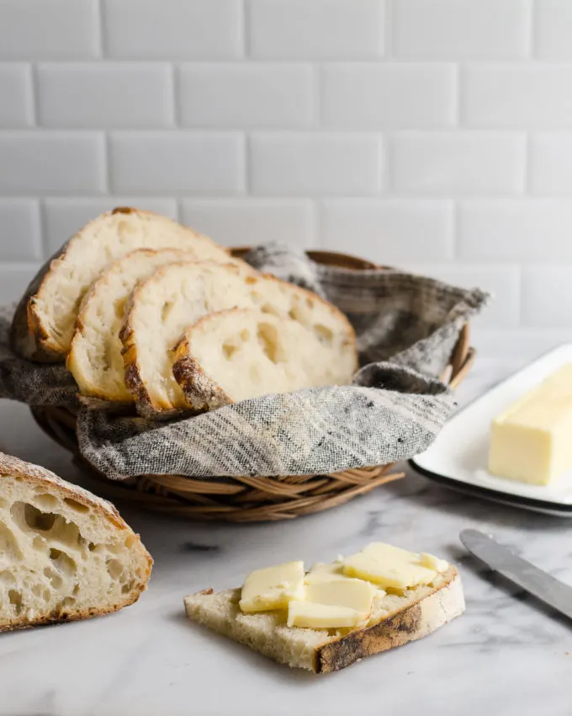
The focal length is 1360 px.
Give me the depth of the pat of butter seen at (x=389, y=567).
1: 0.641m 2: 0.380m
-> 1
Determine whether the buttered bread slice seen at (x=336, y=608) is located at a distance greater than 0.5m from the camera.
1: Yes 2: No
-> 1
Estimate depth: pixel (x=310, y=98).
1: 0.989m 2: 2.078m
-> 1
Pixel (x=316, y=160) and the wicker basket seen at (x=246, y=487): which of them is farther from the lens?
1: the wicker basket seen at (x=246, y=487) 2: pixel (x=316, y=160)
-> 2
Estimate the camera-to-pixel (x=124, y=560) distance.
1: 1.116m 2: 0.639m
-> 2
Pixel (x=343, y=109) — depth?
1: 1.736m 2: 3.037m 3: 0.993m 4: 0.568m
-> 3
